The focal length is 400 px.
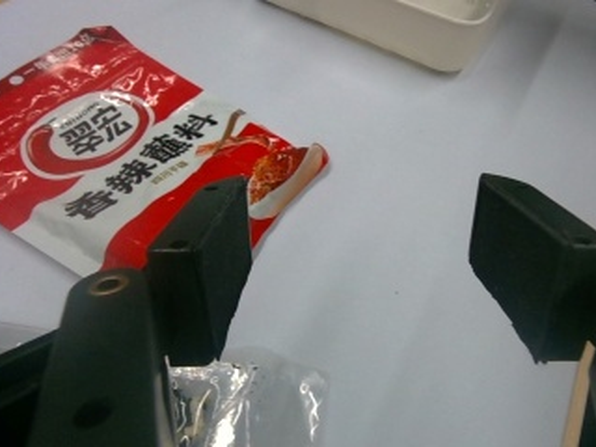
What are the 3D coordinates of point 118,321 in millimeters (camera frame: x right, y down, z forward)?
(-29, 16, 68)

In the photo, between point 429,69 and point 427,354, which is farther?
point 429,69

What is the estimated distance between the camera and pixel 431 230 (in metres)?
0.245

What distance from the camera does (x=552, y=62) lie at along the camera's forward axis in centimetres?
34.4

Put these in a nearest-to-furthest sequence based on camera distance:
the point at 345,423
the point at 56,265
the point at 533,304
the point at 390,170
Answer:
1. the point at 533,304
2. the point at 345,423
3. the point at 56,265
4. the point at 390,170

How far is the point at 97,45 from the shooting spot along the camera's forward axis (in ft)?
1.029

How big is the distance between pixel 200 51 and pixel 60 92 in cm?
10.8

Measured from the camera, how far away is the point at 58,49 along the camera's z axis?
12.08 inches

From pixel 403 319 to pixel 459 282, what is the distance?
0.043 meters

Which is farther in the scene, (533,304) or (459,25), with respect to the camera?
(459,25)

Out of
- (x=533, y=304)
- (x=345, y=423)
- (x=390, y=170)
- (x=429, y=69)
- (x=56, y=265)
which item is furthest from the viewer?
(x=429, y=69)

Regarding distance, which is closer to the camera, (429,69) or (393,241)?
(393,241)

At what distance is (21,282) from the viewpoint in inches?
8.81

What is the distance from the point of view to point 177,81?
1.024ft

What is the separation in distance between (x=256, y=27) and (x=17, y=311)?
0.922ft

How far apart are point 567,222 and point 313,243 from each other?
0.168 metres

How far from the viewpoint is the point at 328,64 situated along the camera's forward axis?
13.09 inches

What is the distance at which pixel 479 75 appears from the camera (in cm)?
33.0

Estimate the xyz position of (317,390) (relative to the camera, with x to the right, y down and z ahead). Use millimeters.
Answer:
(10, 80, 194)

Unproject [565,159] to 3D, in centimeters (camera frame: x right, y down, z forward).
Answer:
(19.8, -4.8, 28.1)

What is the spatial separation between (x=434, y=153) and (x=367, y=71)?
0.098m

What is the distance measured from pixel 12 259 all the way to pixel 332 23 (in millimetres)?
290

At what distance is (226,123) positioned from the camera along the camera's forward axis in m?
0.279
